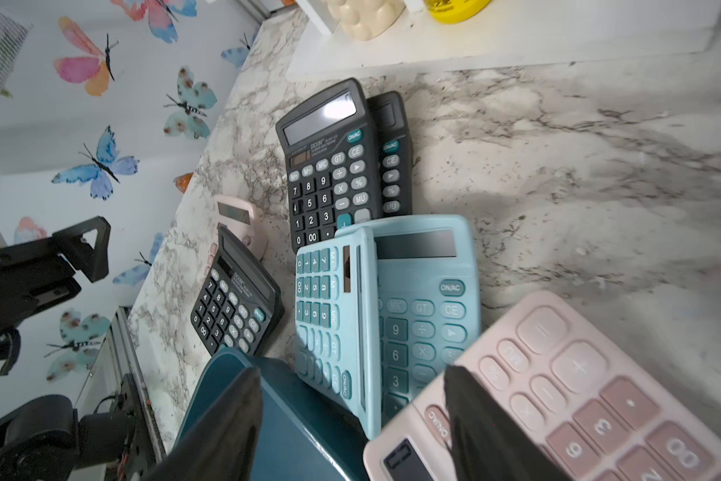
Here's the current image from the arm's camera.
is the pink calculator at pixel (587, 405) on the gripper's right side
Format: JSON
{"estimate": true}

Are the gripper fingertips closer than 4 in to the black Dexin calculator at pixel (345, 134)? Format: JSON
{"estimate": false}

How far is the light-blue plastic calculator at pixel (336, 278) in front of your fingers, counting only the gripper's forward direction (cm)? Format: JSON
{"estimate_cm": 12.4}

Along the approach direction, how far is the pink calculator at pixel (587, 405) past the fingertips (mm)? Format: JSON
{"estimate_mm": 25}

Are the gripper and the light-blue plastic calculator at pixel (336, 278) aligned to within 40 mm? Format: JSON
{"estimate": false}

